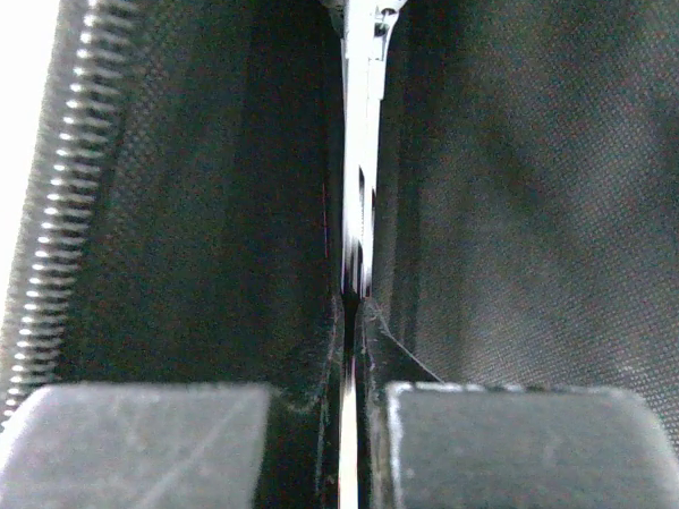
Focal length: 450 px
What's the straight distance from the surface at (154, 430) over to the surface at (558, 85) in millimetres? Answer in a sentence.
My estimate is 151 mm.

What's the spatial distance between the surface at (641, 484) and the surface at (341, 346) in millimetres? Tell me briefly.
Best guess: 74 mm.

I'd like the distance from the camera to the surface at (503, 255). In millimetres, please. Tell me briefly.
164 mm.

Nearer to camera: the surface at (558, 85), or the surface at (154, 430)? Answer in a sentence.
Pretty sure it's the surface at (154, 430).

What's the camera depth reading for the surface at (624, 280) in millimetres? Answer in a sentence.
I'd estimate 126 mm.

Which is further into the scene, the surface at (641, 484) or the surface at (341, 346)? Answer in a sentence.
The farther one is the surface at (341, 346).

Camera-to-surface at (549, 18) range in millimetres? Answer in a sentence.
I'd say 138 mm.

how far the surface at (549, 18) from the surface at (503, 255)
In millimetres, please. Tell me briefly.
Close to 80 mm.

